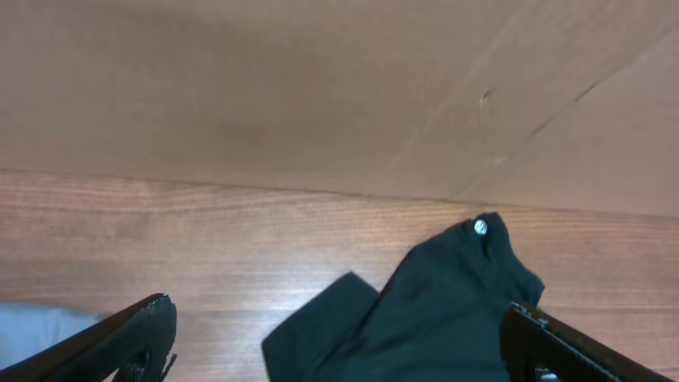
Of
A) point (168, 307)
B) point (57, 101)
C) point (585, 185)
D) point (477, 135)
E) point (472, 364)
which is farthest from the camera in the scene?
point (585, 185)

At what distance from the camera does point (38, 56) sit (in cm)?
25.3

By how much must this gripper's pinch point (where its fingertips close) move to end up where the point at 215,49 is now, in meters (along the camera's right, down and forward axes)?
(-0.092, -0.140, 0.159)

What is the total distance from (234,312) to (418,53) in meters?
0.339

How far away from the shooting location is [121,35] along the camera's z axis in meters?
0.239

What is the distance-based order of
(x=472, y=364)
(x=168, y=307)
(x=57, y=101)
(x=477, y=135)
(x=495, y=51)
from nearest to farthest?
(x=168, y=307) < (x=495, y=51) < (x=57, y=101) < (x=477, y=135) < (x=472, y=364)

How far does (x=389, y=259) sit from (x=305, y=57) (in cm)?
31.1

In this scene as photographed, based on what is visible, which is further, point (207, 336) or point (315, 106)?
point (207, 336)

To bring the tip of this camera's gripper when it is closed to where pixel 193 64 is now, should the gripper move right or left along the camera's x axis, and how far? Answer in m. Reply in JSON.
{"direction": "left", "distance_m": 0.114}

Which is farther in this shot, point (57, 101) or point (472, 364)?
point (472, 364)

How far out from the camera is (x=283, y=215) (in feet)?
1.563

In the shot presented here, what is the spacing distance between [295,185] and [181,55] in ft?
0.798

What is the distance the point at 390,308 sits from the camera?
0.450 m

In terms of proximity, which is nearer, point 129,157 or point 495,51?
point 495,51

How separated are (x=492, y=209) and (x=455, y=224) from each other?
8.3cm

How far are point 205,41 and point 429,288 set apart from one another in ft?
1.309

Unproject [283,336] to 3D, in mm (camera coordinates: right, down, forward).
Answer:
(-68, 170, 404)

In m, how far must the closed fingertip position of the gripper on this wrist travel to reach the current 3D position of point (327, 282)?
0.363

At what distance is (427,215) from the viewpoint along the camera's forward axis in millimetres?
536

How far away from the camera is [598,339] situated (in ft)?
1.675

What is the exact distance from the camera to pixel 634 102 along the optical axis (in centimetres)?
34.0

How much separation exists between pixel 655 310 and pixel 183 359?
714 millimetres

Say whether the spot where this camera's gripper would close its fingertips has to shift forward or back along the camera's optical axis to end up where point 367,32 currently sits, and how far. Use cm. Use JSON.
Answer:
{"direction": "forward", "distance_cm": 15.3}

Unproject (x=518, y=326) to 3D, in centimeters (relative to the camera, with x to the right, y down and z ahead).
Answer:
(4.5, 3.4, 8.7)

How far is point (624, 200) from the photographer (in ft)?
1.930

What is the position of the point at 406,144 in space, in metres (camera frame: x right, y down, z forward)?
(0.074, -0.054, 0.392)

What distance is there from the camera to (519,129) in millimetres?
375
